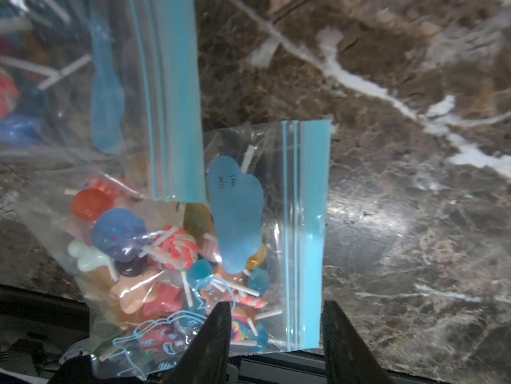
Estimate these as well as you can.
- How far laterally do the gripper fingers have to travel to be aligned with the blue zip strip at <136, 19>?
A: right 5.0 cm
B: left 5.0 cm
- B
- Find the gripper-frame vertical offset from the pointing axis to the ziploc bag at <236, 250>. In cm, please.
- up 1.0 cm
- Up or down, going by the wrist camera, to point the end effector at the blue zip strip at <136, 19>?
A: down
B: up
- B
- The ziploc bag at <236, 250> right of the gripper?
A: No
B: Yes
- A
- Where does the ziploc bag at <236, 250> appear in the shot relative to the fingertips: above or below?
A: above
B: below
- A
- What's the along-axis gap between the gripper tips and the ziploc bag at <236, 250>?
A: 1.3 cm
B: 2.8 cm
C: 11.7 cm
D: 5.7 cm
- B
